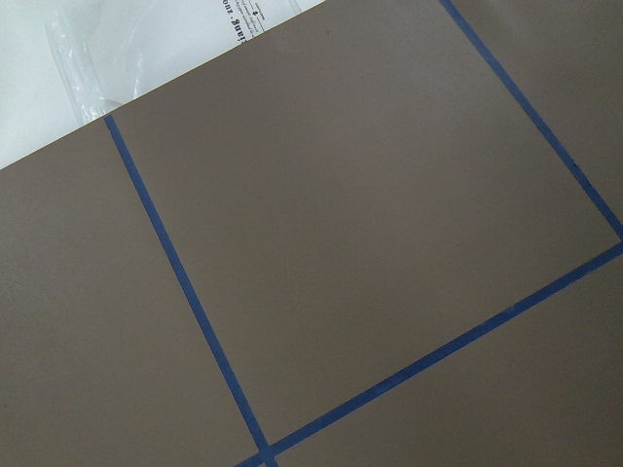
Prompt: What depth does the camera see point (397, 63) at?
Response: Around 50.1 cm

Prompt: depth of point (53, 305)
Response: Around 46.1 cm

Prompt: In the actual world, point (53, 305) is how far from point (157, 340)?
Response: Around 11.7 cm

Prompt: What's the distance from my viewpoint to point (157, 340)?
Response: Around 44.5 cm

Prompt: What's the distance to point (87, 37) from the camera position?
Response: Around 63.7 cm

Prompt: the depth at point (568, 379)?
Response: Around 41.0 cm

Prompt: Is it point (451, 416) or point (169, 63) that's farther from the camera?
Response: Point (169, 63)

